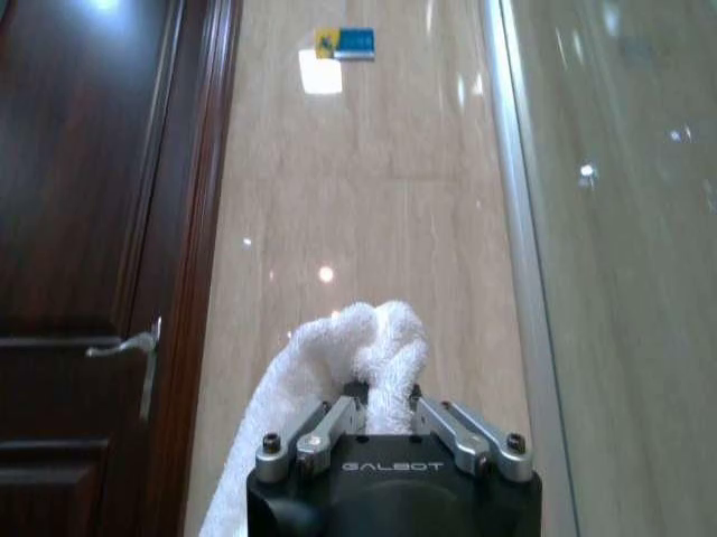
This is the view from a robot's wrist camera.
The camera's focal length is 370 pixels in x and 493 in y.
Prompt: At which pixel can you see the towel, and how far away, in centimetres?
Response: x=335, y=369, 20 centimeters

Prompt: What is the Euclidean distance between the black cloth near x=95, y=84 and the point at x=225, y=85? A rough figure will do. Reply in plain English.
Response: I don't see any black cloth in this image.

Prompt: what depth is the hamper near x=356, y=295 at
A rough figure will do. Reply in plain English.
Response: No hamper in view, so I can't say.

